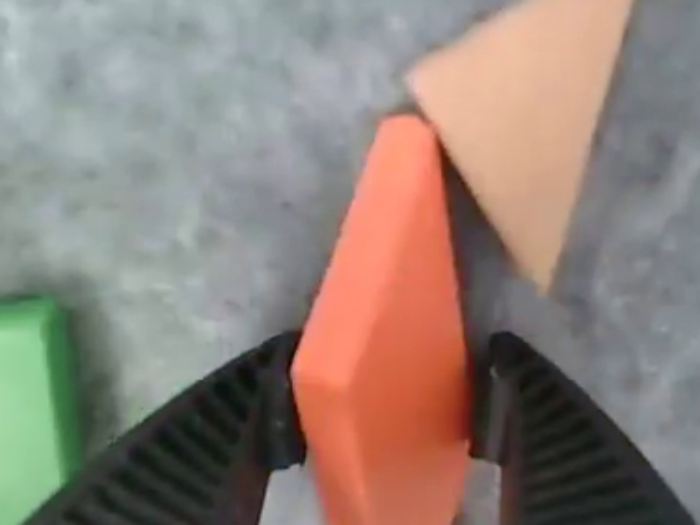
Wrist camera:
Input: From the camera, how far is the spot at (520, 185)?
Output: Its depth is about 4.2 in.
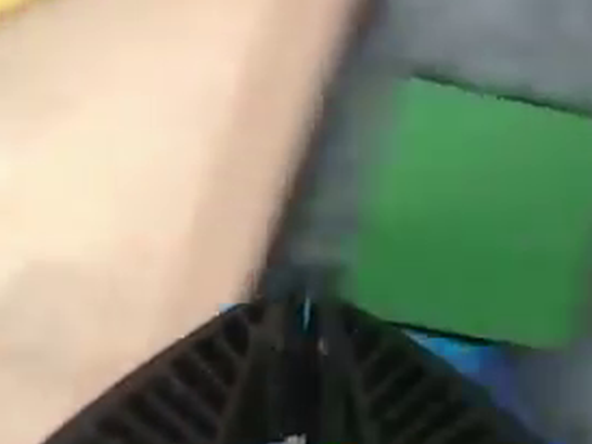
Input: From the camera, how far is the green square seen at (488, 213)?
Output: Its depth is about 5.6 in.
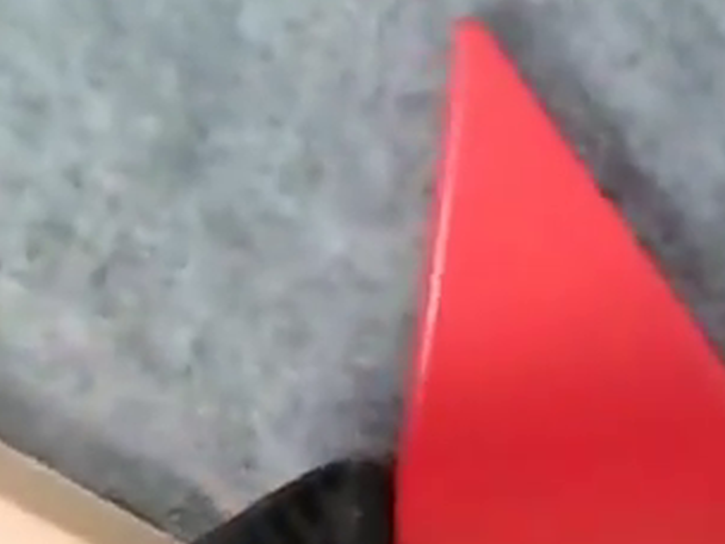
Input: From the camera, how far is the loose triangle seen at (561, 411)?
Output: Its depth is about 4.2 in.
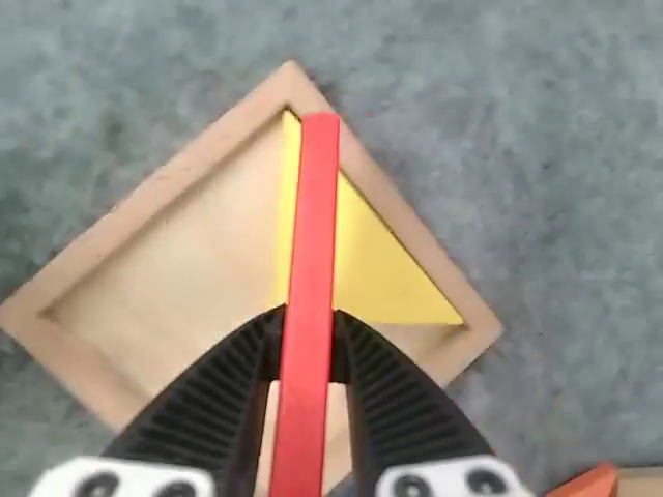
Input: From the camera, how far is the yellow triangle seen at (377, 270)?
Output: Its depth is about 6.4 in.
